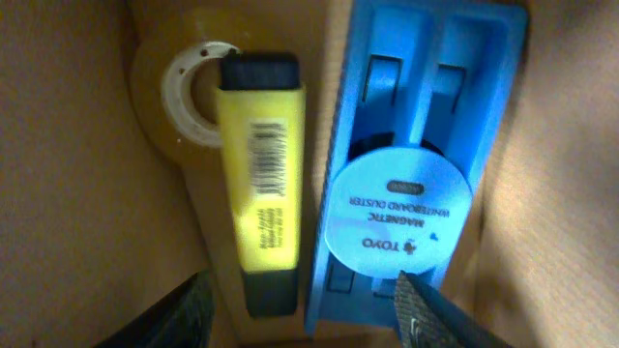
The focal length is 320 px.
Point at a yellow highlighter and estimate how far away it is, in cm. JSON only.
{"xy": [261, 93], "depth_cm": 8.4}
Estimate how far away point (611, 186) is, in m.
0.076
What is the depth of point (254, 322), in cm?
17.0
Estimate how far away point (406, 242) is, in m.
0.114
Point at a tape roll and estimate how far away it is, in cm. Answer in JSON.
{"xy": [196, 38], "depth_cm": 10.2}
